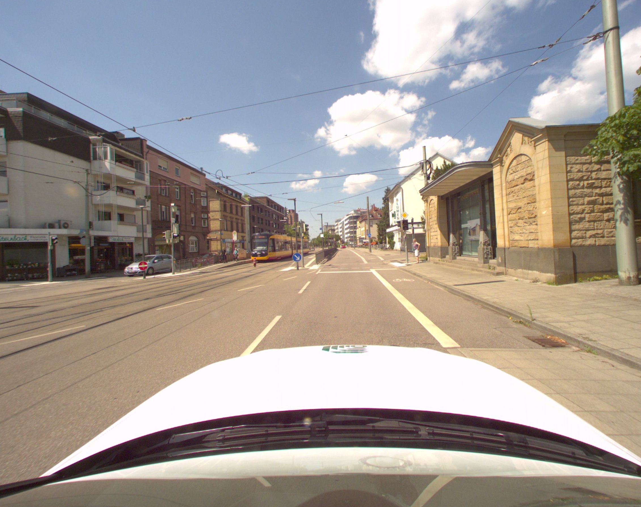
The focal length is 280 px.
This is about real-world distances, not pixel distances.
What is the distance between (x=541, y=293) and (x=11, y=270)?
3238 centimetres

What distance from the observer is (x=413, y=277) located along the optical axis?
40.3 ft

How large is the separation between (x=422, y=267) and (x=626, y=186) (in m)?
9.51

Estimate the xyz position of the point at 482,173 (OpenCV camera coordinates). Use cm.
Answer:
(680, -330, 1086)

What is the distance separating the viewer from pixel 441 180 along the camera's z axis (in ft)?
40.6

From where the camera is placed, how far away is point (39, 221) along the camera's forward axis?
22.5 metres

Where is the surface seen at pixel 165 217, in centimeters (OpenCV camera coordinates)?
(-2002, -466, 3745)

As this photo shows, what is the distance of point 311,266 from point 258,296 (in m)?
12.0

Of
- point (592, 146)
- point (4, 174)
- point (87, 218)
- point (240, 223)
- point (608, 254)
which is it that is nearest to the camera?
point (592, 146)

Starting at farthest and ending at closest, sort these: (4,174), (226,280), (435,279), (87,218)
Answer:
1. (87,218)
2. (4,174)
3. (226,280)
4. (435,279)

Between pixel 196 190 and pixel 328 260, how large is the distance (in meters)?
29.0

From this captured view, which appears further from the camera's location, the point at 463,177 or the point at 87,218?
the point at 87,218

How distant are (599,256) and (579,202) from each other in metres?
1.61

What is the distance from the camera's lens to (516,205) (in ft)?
29.7

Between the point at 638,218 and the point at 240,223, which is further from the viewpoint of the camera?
the point at 240,223

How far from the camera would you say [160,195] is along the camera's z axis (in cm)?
3637

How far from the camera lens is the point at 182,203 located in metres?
41.3

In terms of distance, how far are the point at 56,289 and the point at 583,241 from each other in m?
23.5

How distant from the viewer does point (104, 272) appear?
88.4 feet

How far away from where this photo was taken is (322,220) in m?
29.0

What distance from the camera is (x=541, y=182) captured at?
25.1ft

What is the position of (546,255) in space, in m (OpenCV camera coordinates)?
(6.65, 0.06, 7.59)

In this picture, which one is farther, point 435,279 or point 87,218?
point 87,218
